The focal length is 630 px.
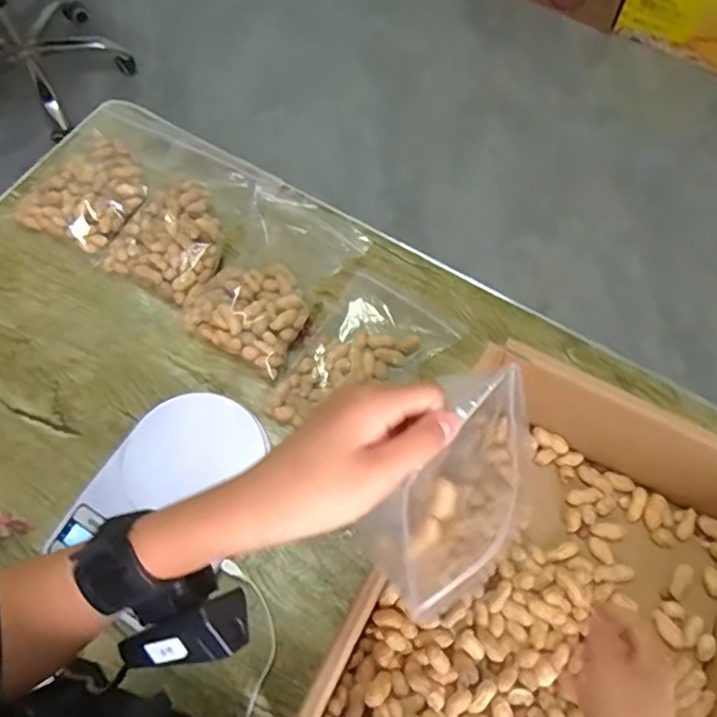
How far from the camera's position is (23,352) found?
69.1 centimetres

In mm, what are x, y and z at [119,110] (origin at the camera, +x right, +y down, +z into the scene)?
(-316, -329, 828)

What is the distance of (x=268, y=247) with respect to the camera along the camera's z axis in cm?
72.7

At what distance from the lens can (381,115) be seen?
5.584 ft

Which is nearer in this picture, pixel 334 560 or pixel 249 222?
pixel 334 560

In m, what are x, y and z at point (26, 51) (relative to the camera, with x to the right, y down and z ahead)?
(-0.906, -0.836, 1.705)

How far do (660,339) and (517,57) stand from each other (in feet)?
2.935

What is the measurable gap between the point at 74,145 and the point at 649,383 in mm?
769

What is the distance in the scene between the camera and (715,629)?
1.838 feet

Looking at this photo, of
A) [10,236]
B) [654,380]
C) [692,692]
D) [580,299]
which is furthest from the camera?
[580,299]

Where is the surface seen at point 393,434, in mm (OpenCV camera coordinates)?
(17, 37, 304)

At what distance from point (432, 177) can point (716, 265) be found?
2.569 ft

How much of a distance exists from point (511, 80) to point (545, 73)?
125 mm

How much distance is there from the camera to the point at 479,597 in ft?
1.863

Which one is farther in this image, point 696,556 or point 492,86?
point 492,86

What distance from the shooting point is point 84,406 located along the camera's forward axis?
26.58 inches

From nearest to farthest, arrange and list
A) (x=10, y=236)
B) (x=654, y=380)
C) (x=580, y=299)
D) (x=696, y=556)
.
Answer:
(x=696, y=556) → (x=654, y=380) → (x=10, y=236) → (x=580, y=299)

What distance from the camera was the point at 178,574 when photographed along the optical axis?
0.319 m

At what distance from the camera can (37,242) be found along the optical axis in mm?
766

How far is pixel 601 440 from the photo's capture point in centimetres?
60.1

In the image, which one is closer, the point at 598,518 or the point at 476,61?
the point at 598,518

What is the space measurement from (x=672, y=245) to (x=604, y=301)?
243mm

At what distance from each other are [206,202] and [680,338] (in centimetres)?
129.7
